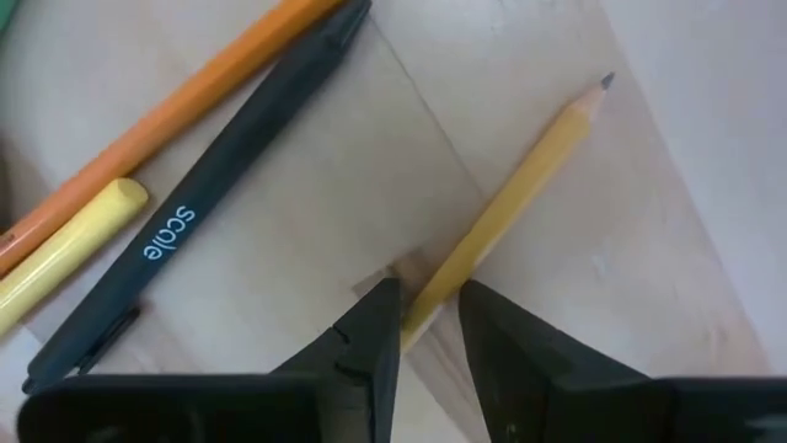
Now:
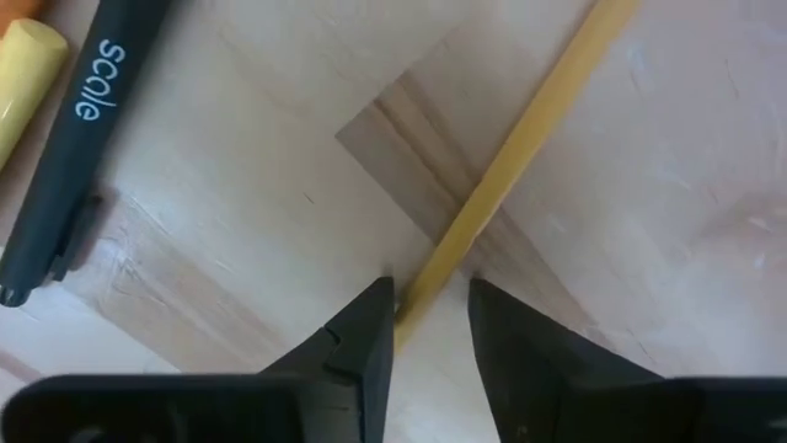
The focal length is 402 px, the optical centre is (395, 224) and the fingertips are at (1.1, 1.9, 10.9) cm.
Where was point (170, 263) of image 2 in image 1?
[185, 363]
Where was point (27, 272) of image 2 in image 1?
[60, 365]
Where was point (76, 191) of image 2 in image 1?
[123, 306]
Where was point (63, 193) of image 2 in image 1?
[114, 305]
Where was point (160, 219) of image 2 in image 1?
[185, 332]
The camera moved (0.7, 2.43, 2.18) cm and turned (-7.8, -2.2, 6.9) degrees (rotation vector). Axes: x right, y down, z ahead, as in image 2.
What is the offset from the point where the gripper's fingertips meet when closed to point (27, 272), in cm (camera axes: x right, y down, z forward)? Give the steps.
Same point in image 1: (60, 365)
Lens distortion: small
Without the rotation = (60, 365) rotated by (7.8, 2.2, -6.9) degrees = (113, 338)
Parallax in x = 113 - 27 = 86 px
Pixels from centre = 113 - 395 = -282 px
Depth = (focal length * move right - pixels from centre * move ahead) / parallax = (402 * 0.7 - (-282) * 2.18) / 86 = (281.4 - (-614.76)) / 86 = 896.16 / 86 = 10.4 cm
Right of the camera: about -9.7 cm
Down from the camera: about 1.3 cm
Offset = (right, down, depth) - fingertips = (-9.7, 1.3, 10.4) - (1.1, 1.9, 10.9) = (-10.8, -0.6, -0.5) cm
Between the fingers? no
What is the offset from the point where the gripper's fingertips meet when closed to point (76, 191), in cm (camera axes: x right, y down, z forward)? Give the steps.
Same point in image 1: (123, 306)
Lens distortion: small
Without the rotation = (123, 306) rotated by (7.8, 2.2, -6.9) degrees = (159, 279)
Parallax in y = 279 - 191 = 88 px
Pixels from centre = 279 - 224 = 55 px
Depth = (focal length * move down - pixels from centre * move ahead) / parallax = (402 * 2.43 - 55 * 2.18) / 88 = (976.86 - 119.9) / 88 = 856.96 / 88 = 9.7 cm
Right of the camera = (x - centre x) * depth / focal length = (76 - 395) * 9.7 / 402 = -7.7 cm
Down from the camera = (y - centre y) * depth / focal length = (191 - 224) * 9.7 / 402 = -0.8 cm
Offset = (right, down, depth) - fingertips = (-7.7, -0.8, 9.7) - (1.1, 1.9, 10.9) = (-8.8, -2.7, -1.2) cm
Between the fingers? no
